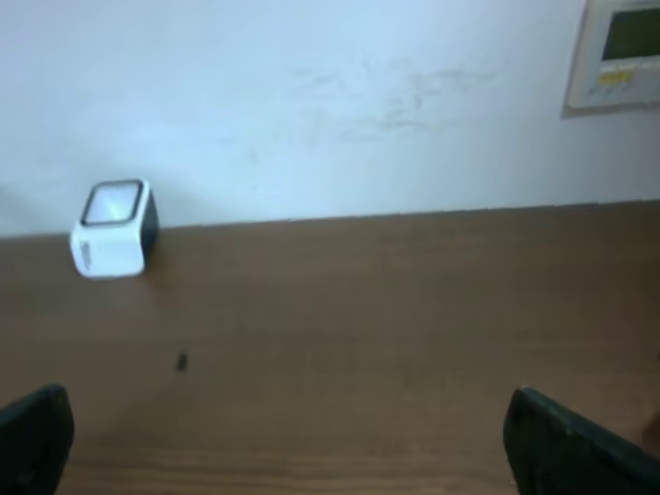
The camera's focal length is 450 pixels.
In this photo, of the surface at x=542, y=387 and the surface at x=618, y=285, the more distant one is the surface at x=618, y=285.
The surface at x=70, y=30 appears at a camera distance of 53.0 centimetres.
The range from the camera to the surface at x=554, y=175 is 64.9 centimetres.
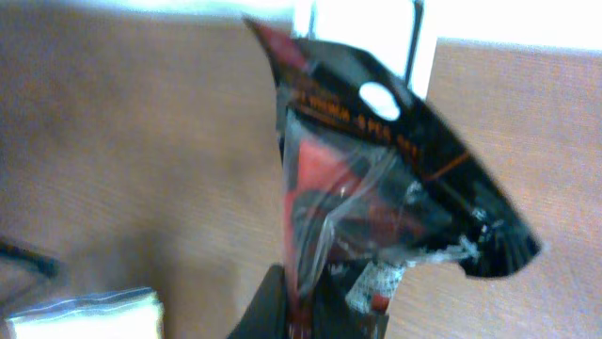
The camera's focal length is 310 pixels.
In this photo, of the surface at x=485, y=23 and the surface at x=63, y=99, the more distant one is the surface at x=63, y=99.
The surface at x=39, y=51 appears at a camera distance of 41.3 centimetres.
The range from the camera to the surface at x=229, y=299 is 26.5 centimetres.
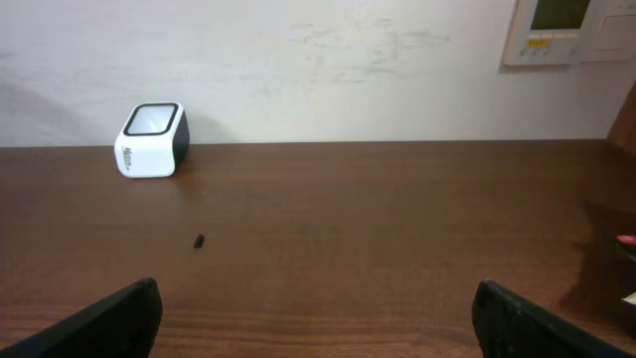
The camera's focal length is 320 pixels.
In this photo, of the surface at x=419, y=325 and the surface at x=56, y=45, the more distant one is the surface at x=56, y=45.
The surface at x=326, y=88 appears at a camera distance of 58.0 centimetres.
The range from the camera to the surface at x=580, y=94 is 57.4 centimetres.
